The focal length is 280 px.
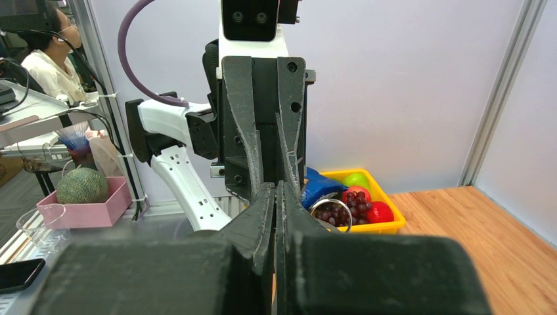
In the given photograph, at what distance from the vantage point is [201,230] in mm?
495

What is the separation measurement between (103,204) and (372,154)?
742 mm

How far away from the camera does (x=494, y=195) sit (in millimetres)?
830

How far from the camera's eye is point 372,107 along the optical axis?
774mm

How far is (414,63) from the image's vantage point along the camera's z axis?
2.397 ft

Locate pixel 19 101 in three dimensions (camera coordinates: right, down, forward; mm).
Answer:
(-421, -89, 458)

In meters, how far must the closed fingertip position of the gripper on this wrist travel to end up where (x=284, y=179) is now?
0.02

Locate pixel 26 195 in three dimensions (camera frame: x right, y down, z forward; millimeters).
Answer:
(-2000, 317, 2239)

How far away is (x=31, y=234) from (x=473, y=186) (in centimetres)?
125.1

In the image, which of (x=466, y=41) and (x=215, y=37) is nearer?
(x=215, y=37)

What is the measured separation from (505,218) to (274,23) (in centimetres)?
85.6

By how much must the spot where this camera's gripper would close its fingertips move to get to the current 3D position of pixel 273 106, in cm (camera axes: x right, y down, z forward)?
(0.4, -5.5, 6.2)

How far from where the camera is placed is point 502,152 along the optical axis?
0.80m

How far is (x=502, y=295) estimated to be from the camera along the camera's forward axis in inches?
21.72

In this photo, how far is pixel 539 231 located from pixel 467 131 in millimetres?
312

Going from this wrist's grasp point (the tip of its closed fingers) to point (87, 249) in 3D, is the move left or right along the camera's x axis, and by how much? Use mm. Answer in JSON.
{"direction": "left", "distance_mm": 17}

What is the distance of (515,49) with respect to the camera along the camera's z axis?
0.72 metres

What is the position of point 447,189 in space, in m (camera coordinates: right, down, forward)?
(0.532, 0.106, 0.866)

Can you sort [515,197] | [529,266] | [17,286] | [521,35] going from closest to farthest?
[17,286], [529,266], [521,35], [515,197]

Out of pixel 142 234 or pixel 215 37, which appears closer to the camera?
pixel 215 37

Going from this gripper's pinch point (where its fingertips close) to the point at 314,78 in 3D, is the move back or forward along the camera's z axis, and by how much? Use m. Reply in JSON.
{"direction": "forward", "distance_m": 0.084}

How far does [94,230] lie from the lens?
724mm

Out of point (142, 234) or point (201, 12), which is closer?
point (201, 12)

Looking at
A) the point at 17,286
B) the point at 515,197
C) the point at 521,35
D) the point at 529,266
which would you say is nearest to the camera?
the point at 17,286

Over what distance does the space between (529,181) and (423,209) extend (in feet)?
0.87

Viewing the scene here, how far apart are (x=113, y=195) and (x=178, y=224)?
0.596ft

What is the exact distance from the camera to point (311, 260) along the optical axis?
0.03 metres
